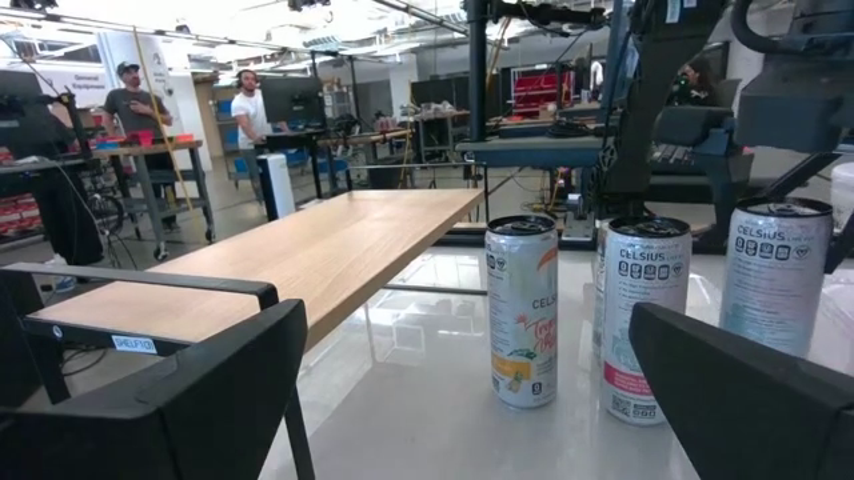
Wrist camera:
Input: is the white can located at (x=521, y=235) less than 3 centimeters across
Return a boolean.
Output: False
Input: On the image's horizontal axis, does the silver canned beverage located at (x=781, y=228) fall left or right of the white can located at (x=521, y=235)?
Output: Right.
